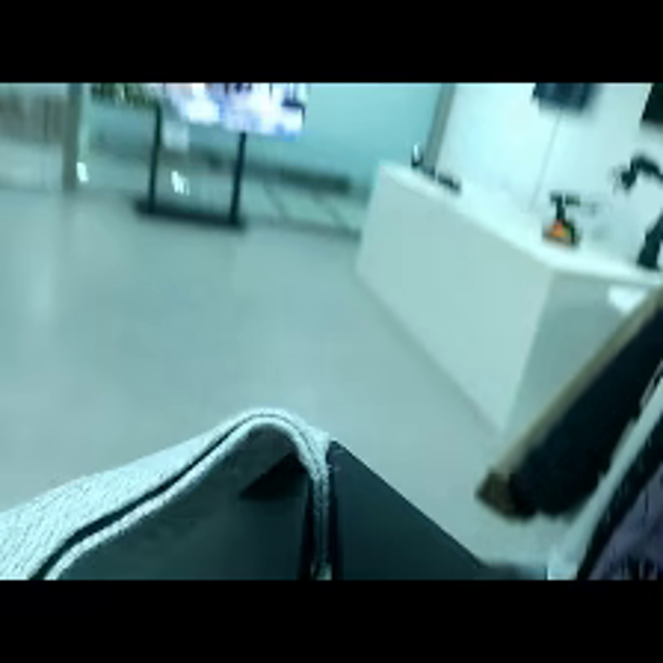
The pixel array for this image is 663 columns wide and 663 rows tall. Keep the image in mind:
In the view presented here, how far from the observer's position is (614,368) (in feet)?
3.584

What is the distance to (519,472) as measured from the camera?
113.6 cm

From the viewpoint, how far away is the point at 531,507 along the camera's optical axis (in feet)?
3.725

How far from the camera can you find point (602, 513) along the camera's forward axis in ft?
3.601

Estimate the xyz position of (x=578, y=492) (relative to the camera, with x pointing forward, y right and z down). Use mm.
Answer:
(1121, 425, 236)

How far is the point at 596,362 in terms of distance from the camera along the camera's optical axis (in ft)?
3.682

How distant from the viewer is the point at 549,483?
43.78 inches

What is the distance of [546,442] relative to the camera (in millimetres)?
1125

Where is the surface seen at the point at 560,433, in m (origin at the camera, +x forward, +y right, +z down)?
(1.116, 0.395, 0.142)

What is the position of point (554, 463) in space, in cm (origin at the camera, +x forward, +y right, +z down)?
(111.0, 38.4, 18.7)

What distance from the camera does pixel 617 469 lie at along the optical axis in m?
1.061

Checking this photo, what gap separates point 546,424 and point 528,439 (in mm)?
38

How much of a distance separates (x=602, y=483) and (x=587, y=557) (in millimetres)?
117

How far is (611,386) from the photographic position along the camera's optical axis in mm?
1089
